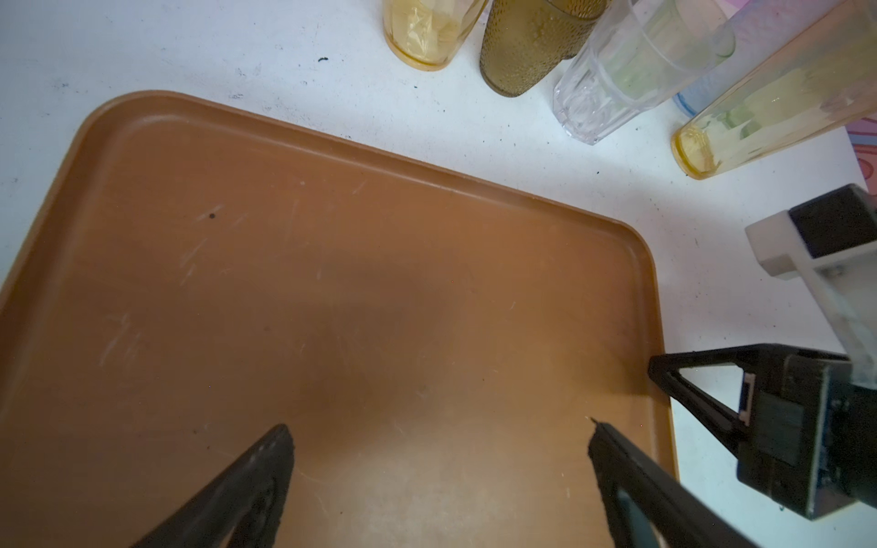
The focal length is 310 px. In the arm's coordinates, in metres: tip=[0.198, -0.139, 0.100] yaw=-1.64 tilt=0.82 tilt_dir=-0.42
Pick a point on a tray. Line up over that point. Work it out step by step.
Tray: pixel (257, 275)
Spot straight below the gripper: (383, 411)
Gap right in the image: about -0.073 m
Gap up in the image: about 0.068 m
Image right, in the arm's axes = (cos(yaw), sin(yaw)) = (cos(-1.64), sin(-1.64)) = (-0.069, -0.998)
Image up, in the arm's axes = (-sin(yaw), cos(yaw)) = (0.998, -0.069)
Move = gap right * image right + gap up * image up = -0.073 * (-0.069, -0.998) + 0.068 * (0.998, -0.069) = (0.073, 0.068) m
Goal = tip + move = (0.198, -0.139) + (0.073, 0.068) = (0.271, -0.071) m
Length of the move = sqrt(0.073^2 + 0.068^2) = 0.100 m
Lined up to begin with (within 0.02 m)? 0.100 >= 0.02, so no
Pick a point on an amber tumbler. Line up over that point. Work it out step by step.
Amber tumbler: pixel (537, 33)
Spot straight below the gripper: (383, 411)
Gap right in the image: about 0.080 m
Gap up in the image: about 0.223 m
Image right, in the arm's axes = (cos(yaw), sin(yaw)) = (cos(-1.64), sin(-1.64)) = (-0.069, -0.998)
Image up, in the arm's axes = (-sin(yaw), cos(yaw)) = (0.998, -0.069)
Move = gap right * image right + gap up * image up = 0.080 * (-0.069, -0.998) + 0.223 * (0.998, -0.069) = (0.217, -0.095) m
Goal = tip + move = (0.198, -0.139) + (0.217, -0.095) = (0.415, -0.234) m
Length of the move = sqrt(0.217^2 + (-0.095)^2) = 0.237 m
Lined up to begin with (within 0.02 m)? 0.237 >= 0.02, so no
